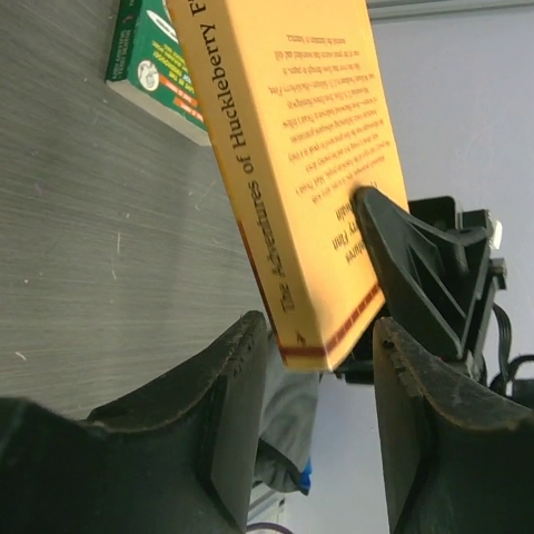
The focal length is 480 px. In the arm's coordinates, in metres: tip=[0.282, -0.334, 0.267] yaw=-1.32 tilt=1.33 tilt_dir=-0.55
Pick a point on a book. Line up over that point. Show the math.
Book: pixel (282, 58)
Where the gripper would land: (310, 326)
Gap right in the image ≈ 0.000 m
Gap up in the image ≈ 0.081 m
Image right, in the arm's axes = (cos(yaw), sin(yaw)) = (cos(-1.32), sin(-1.32)) = (0.248, -0.969)
Image up, in the arm's axes = (-sin(yaw), cos(yaw)) = (0.969, 0.248)
Move = gap right × image right + gap up × image up = 0.000 × (0.248, -0.969) + 0.081 × (0.969, 0.248) = (0.078, 0.020) m
New position = tip + move = (0.282, -0.334) + (0.078, 0.020) = (0.360, -0.314) m
Length of the move = √(0.078² + 0.020²) = 0.081 m
Lined up to begin with (within 0.02 m)? 0.081 ≥ 0.02, so no
